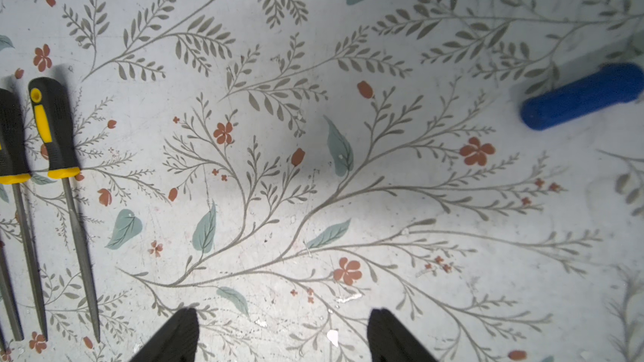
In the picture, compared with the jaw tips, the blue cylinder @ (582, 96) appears higher.
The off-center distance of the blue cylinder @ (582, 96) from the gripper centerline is 13cm right.
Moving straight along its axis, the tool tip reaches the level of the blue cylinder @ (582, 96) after 5cm.
